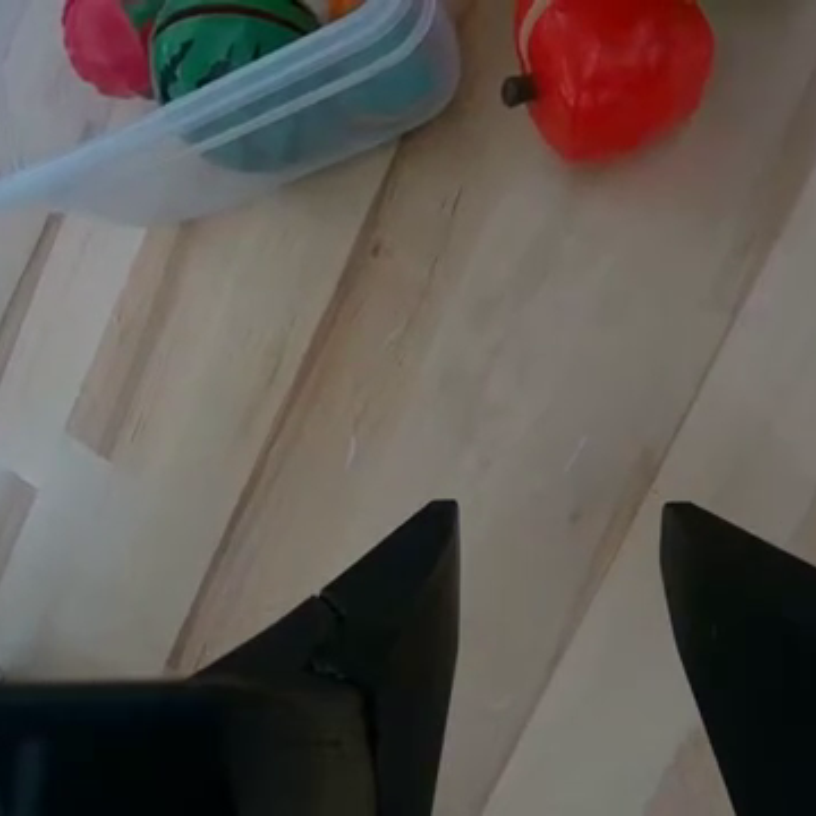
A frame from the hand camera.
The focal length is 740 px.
The lateral offset of the red toy at column 615, row 55 from the gripper fingertips is 2.4 cm right.
In the pointing direction, the distance still to close between the jaws and the red toy at column 615, row 55 is 14.0 cm.
To be aimed dead at the red toy at column 615, row 55, I should move in my camera view up.
